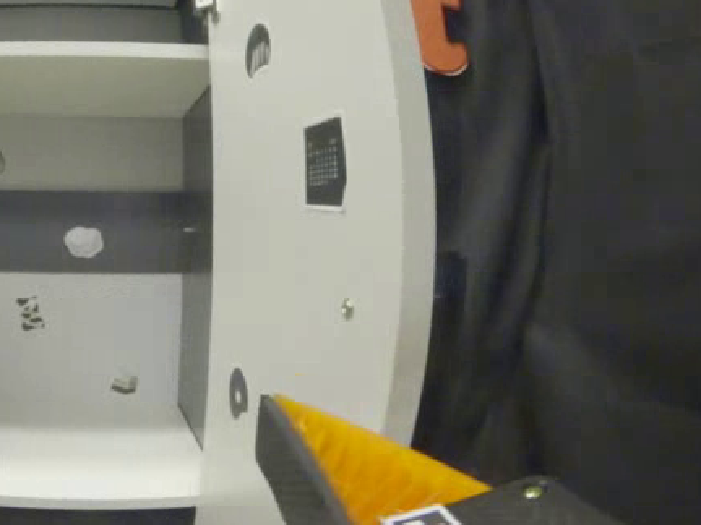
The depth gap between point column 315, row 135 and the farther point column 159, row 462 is 245 millimetres.
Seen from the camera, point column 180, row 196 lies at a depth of 611 millimetres.
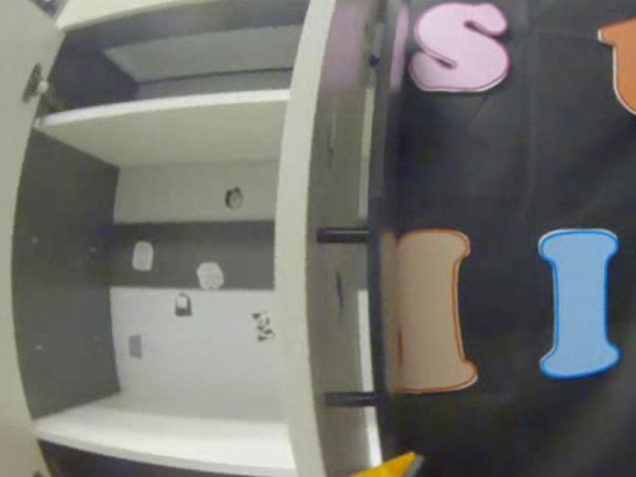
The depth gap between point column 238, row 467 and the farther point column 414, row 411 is 271 millimetres.
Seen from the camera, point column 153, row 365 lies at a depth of 760 millimetres.
